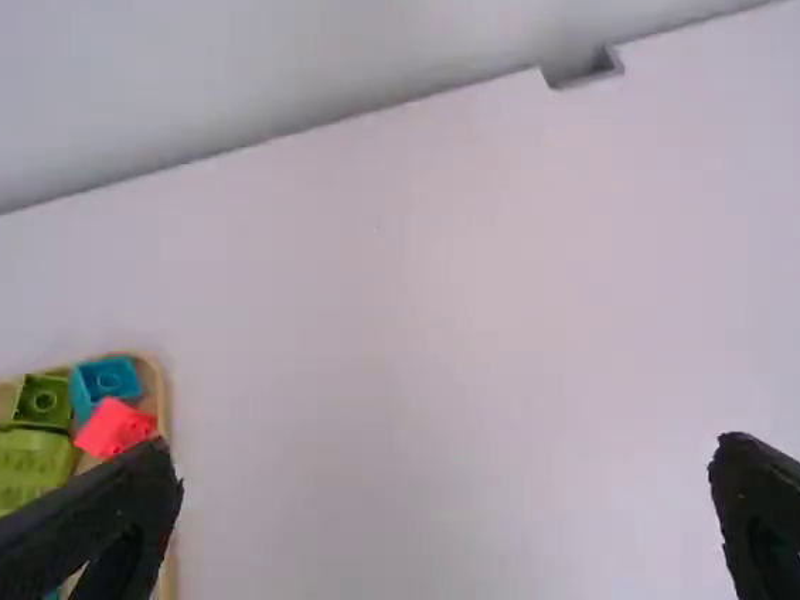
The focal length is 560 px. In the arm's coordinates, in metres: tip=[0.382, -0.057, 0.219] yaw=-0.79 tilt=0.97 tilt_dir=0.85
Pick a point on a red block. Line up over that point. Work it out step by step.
Red block: at (116, 426)
Where the gripper would land: (493, 541)
Offset right in the picture ≈ -0.222 m
Offset up in the picture ≈ 0.062 m
Picture right, in the arm's axes = (cos(yaw), sin(yaw)) = (cos(-0.79), sin(-0.79)) = (0.704, -0.710)
Picture up, in the arm's axes = (-sin(yaw), cos(yaw)) = (0.710, 0.704)
Move = offset right × picture right + offset up × picture up = -0.222 × (0.704, -0.710) + 0.062 × (0.710, 0.704) = (-0.112, 0.201) m
Goal = tip + move = (0.382, -0.057) + (-0.112, 0.201) = (0.270, 0.144) m
Length of the move = √((-0.112)² + 0.201²) = 0.230 m
Lined up before the move (within 0.02 m)? 0.230 ≥ 0.02, so no
